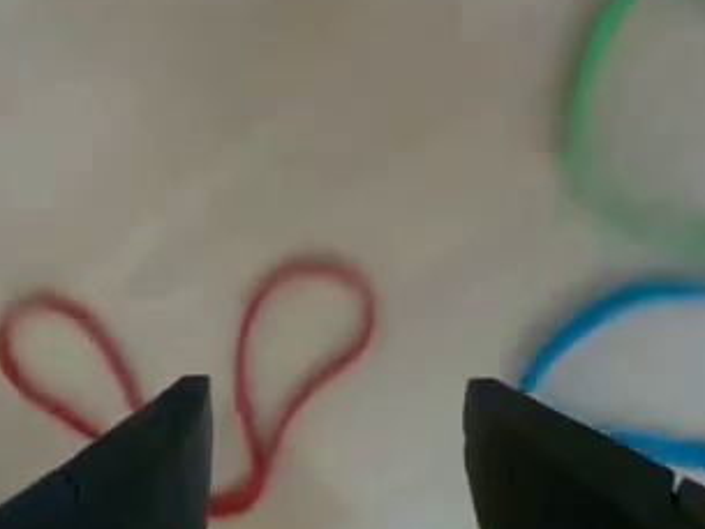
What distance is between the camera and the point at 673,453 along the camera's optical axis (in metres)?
0.188

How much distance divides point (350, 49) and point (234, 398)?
86mm

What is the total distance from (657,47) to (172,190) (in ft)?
0.318

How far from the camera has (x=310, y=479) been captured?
0.192 meters

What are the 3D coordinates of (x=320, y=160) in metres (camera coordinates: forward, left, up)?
(0.154, 0.007, 0.021)

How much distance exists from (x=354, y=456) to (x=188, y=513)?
0.107 metres

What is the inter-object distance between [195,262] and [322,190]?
1.29 inches

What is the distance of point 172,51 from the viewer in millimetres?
143

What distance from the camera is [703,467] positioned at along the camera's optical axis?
19.0cm

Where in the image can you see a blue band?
(692,370)

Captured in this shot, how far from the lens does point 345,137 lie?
0.498 ft

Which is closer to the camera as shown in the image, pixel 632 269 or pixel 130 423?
pixel 130 423

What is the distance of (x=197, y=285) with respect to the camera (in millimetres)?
166

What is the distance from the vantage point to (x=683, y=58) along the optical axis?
0.481 feet

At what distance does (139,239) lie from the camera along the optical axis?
0.528ft

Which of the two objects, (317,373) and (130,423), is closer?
(130,423)

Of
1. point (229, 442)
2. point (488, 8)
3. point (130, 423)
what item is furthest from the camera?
point (229, 442)

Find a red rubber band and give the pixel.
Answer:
[241, 495]

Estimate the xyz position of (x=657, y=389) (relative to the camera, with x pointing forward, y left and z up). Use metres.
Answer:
(0.180, -0.068, -0.028)
